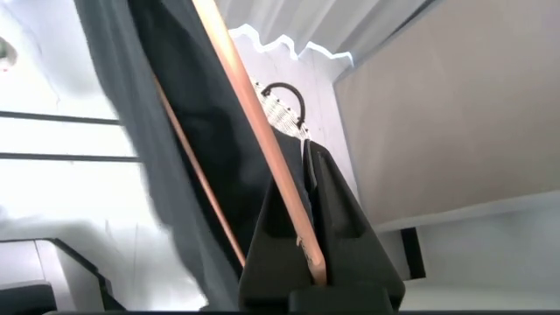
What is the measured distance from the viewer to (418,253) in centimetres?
123.4

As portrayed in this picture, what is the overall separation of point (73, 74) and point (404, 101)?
132.3 cm

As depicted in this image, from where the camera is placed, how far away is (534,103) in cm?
80.2

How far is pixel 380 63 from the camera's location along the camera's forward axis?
1331mm

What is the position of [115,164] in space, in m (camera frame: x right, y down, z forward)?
(-0.581, 0.030, 1.011)

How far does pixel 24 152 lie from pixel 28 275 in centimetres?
47.7

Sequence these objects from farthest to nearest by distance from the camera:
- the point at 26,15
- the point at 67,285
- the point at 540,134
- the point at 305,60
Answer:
the point at 305,60, the point at 26,15, the point at 540,134, the point at 67,285

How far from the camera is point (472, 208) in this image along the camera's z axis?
37.14 inches

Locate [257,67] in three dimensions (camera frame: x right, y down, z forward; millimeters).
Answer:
(-99, -446, 1422)

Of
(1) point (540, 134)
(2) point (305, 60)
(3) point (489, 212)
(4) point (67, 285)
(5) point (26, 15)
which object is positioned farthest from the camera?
(2) point (305, 60)

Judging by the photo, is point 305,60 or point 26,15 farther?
point 305,60

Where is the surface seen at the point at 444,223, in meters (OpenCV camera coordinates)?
(0.669, 0.268, 1.116)

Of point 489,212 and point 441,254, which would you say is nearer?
point 489,212

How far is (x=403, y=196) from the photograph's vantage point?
117.6 centimetres

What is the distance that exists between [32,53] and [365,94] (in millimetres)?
1385

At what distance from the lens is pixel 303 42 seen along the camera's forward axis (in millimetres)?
1495

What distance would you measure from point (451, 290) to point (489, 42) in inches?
34.63

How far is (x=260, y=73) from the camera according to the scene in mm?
1421

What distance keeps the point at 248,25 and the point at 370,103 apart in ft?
2.405

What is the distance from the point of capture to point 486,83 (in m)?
0.919

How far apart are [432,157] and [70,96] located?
1374 mm

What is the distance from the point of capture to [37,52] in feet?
3.369

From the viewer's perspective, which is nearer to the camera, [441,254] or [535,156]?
[535,156]
